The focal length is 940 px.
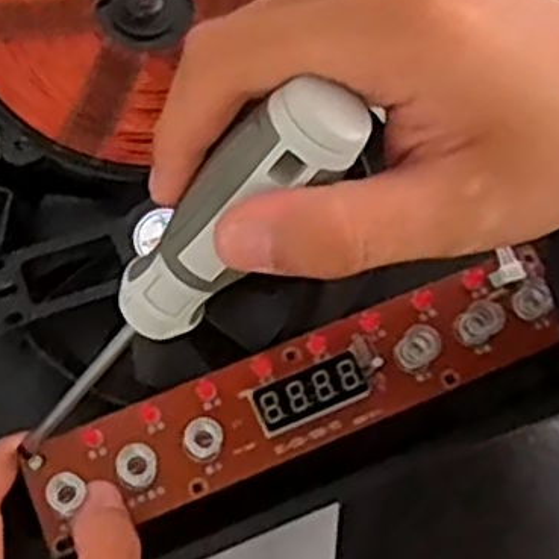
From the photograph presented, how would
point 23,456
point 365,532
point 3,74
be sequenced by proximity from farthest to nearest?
point 365,532, point 3,74, point 23,456

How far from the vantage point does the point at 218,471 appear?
331 mm

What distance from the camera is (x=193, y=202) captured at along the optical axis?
225mm

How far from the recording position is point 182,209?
0.744ft

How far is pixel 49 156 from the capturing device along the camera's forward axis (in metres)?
0.359

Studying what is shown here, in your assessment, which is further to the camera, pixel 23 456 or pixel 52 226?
pixel 52 226

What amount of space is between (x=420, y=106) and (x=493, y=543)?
1.352 feet

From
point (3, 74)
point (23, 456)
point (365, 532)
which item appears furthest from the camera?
point (365, 532)

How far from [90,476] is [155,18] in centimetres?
19.0

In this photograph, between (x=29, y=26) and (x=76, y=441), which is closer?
(x=76, y=441)

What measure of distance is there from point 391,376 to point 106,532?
0.381 feet

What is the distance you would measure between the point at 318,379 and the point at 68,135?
135mm

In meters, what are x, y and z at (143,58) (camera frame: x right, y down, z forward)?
(-0.056, -0.090, 0.377)

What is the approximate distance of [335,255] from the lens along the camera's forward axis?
0.200 m

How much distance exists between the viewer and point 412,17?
19.5 centimetres

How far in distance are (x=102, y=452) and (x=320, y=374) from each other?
82 mm

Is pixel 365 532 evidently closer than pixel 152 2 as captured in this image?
No

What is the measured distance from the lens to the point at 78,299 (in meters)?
0.351

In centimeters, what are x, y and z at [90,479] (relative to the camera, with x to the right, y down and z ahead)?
(-6.6, 7.0, 32.5)

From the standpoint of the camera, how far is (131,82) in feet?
1.224

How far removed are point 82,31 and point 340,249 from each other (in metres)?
0.226

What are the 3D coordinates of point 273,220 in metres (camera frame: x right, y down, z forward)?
(-0.001, -0.012, 0.198)

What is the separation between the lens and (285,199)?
197 millimetres
